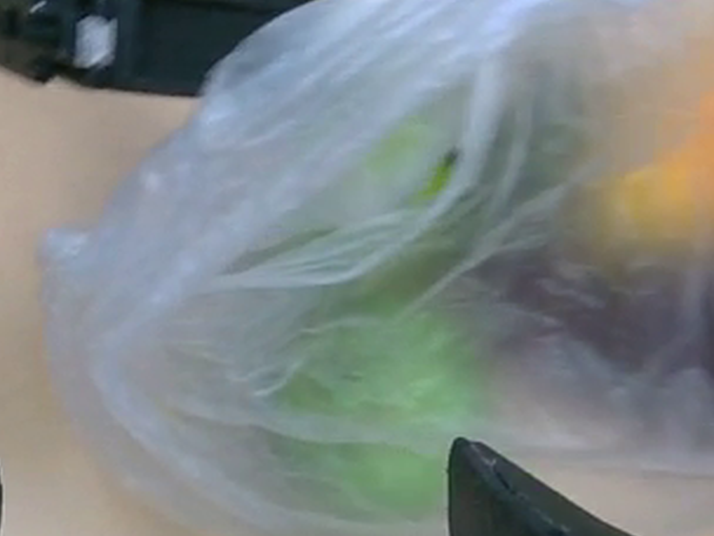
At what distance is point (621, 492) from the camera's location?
353mm

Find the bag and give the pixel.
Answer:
(485,248)

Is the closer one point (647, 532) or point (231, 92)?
point (231, 92)

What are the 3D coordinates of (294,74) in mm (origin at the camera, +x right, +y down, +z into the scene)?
(-16, -49, 243)

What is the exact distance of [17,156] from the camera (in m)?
0.392

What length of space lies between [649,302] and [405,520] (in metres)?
0.125

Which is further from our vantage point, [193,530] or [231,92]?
[193,530]

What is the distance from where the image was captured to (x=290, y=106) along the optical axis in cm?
24.4

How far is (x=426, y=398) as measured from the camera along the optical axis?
1.104 feet

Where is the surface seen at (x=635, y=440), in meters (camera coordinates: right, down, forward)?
(0.102, 0.064, 0.352)

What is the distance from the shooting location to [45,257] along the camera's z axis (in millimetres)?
363

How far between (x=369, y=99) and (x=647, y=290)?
0.163 meters

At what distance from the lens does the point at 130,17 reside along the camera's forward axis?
205 mm

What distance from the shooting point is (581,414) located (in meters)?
0.350

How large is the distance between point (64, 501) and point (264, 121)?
0.179 m

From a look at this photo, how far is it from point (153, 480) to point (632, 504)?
7.01 inches

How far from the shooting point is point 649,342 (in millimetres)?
361
